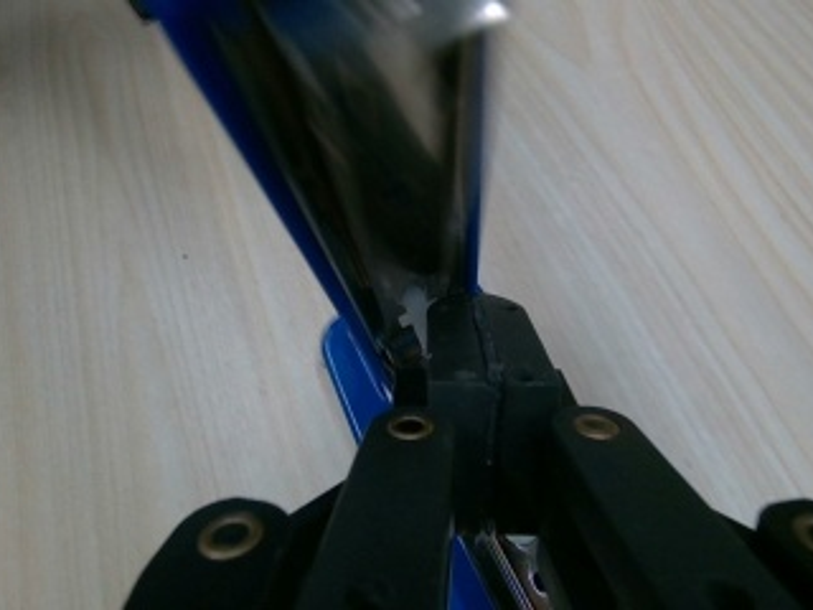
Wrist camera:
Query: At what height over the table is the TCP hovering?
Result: around 1.9 inches
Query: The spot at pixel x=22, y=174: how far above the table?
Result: around 0.0 inches
